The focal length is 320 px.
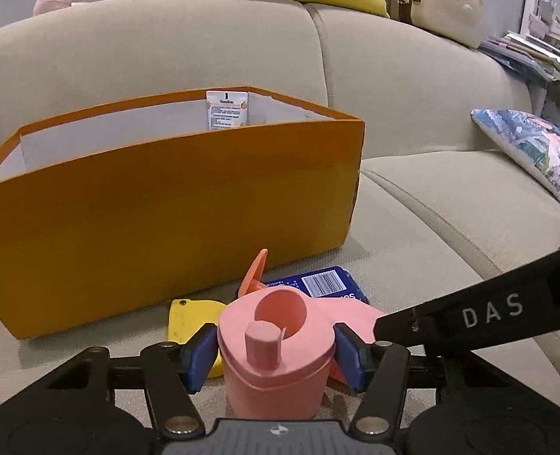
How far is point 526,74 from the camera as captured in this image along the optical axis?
77.3 centimetres

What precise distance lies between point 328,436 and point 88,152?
393mm

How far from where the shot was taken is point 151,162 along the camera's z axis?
0.177 m

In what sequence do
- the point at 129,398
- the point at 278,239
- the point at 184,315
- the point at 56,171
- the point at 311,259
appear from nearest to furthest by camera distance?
the point at 56,171, the point at 129,398, the point at 184,315, the point at 278,239, the point at 311,259

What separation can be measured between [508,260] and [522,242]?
0.236ft

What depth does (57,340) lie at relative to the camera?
0.659 feet

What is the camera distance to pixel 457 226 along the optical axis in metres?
0.380

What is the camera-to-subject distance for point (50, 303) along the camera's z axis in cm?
18.2

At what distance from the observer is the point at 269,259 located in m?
0.273

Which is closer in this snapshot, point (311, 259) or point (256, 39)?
point (311, 259)

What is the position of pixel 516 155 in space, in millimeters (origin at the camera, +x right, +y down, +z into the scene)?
(556, -184, 605)

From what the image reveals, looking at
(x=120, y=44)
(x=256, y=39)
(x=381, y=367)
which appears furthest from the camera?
(x=256, y=39)

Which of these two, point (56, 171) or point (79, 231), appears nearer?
point (56, 171)

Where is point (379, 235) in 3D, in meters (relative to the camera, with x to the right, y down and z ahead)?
(0.109, 0.008, 0.346)

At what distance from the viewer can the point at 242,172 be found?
0.214 meters

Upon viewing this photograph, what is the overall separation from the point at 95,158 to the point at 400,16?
848 millimetres

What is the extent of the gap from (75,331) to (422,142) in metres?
0.706

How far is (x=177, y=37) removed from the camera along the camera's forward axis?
1.301ft

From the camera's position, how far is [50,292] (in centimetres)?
17.8

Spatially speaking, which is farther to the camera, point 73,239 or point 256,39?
point 256,39

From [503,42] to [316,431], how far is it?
1.317 meters

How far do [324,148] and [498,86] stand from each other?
2.964ft

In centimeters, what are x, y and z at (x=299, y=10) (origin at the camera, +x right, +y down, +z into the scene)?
(3.4, -38.9, 48.6)
